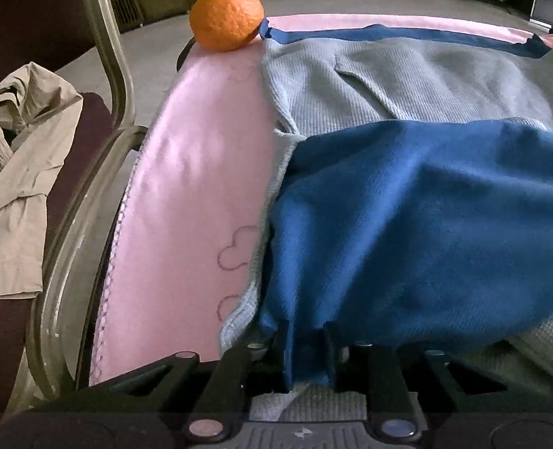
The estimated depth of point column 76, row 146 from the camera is 0.270 m.
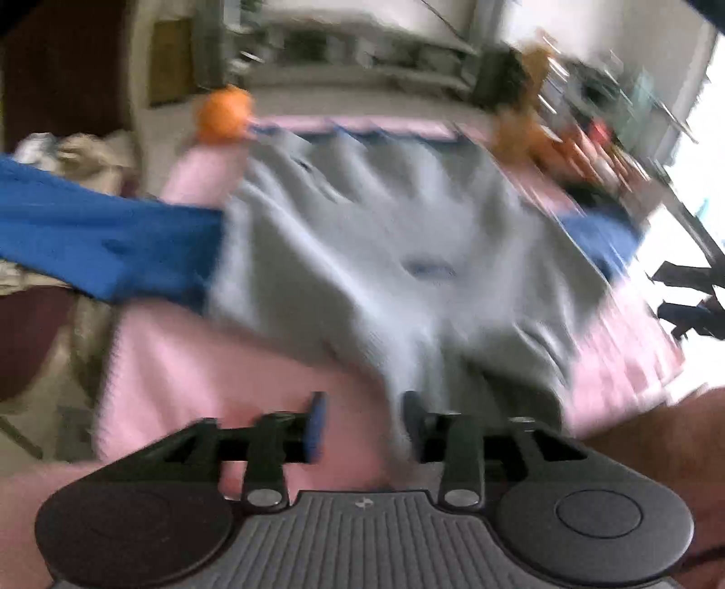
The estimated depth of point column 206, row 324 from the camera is 0.274 m.
